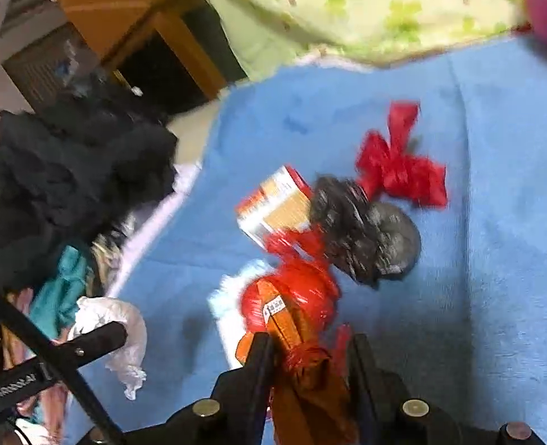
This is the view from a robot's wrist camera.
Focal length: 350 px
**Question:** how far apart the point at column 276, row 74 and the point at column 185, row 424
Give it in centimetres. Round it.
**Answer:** 69

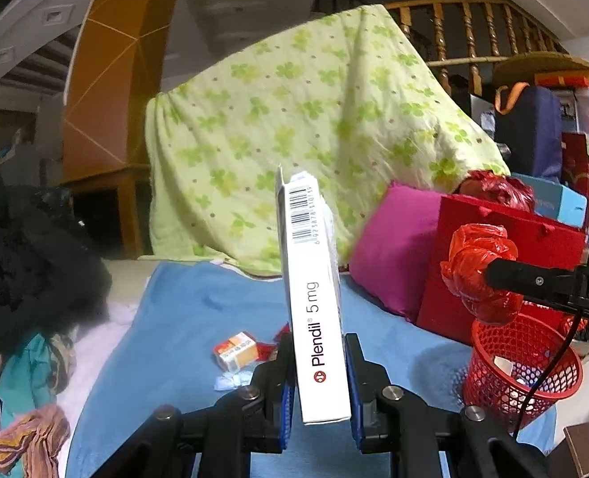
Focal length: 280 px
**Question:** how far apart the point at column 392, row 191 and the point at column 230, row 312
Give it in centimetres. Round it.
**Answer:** 64

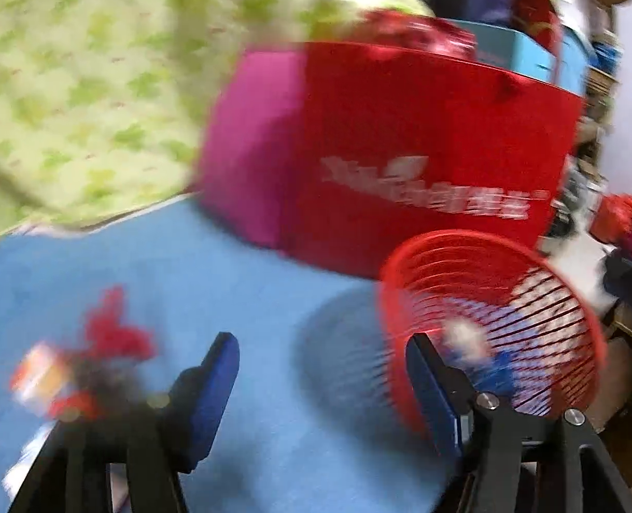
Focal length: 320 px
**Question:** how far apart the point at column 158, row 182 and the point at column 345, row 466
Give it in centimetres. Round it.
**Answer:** 81

